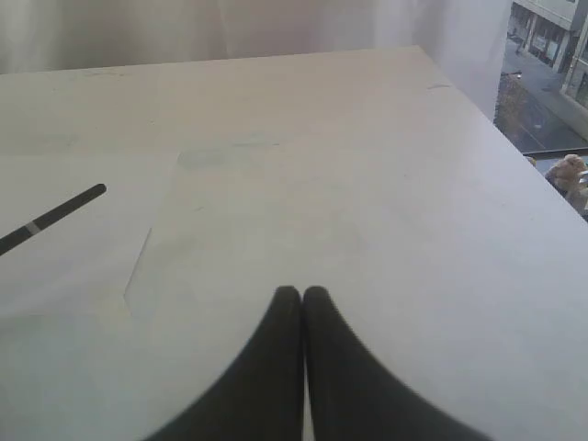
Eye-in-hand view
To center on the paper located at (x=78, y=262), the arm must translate left.
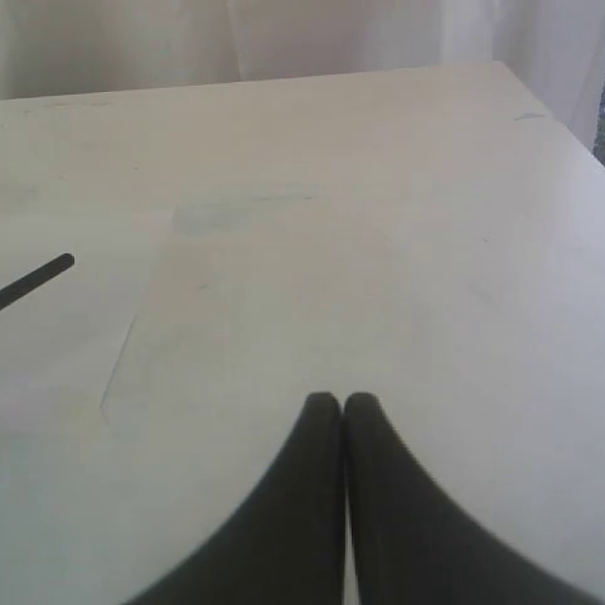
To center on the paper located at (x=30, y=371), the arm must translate left.
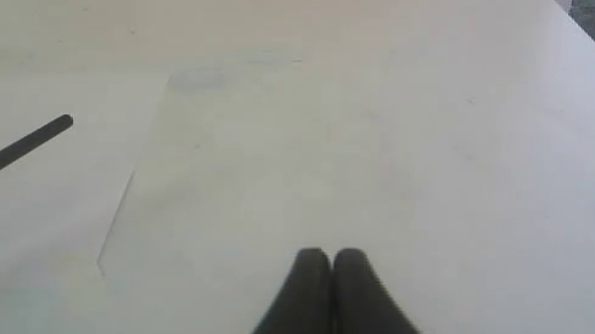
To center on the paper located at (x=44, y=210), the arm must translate left.
